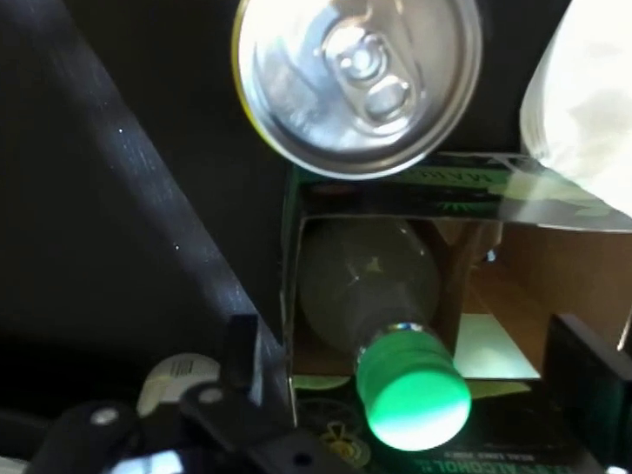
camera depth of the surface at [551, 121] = 29.8cm
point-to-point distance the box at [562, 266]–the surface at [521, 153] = 7.8cm
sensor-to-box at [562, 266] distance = 24.7cm
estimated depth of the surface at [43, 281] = 31.0cm
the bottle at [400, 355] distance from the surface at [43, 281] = 22.0cm
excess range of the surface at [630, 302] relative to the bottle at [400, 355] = 5.3cm
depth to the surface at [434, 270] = 20.6cm
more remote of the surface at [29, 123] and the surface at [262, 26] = the surface at [29, 123]
